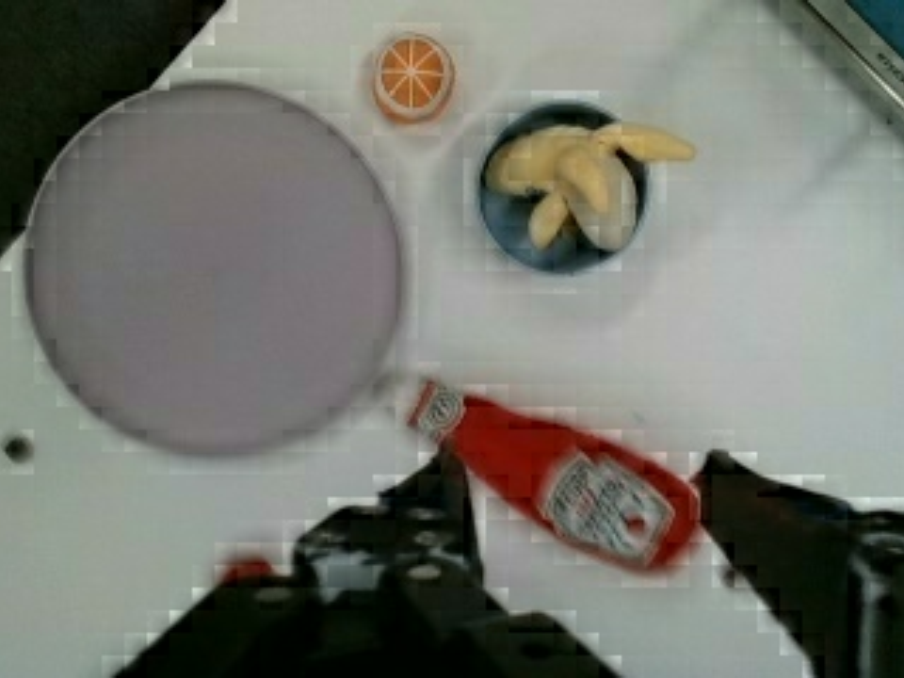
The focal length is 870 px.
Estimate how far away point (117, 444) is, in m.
0.591
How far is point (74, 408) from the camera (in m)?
0.596
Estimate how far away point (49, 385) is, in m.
0.595
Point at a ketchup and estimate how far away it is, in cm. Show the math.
Position in the image: (617, 507)
Opposite edges: (396, 395), (689, 541)
Span in the image = √((689 - 396)² + (541 - 395)²) = 327 px
Actual span ≈ 20.5 cm
Depth = focal length × actual span / span in the image = 870 × 20.5 / 327 = 54.5 cm
